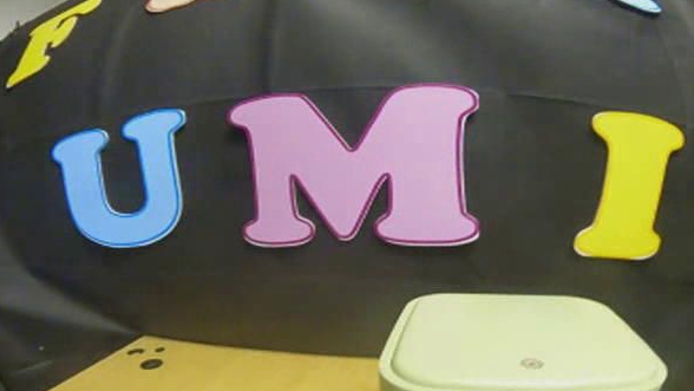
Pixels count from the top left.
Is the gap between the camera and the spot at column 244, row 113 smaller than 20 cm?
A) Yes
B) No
B) No
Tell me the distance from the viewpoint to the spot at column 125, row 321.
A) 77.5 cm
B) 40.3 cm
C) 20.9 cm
A) 77.5 cm
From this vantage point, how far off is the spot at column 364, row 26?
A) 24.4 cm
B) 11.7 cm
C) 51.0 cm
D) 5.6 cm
C) 51.0 cm
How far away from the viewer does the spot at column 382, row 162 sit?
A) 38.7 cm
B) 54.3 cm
B) 54.3 cm
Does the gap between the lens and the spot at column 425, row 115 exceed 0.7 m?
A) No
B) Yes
A) No
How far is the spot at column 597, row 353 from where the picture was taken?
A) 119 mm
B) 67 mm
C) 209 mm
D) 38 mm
C) 209 mm
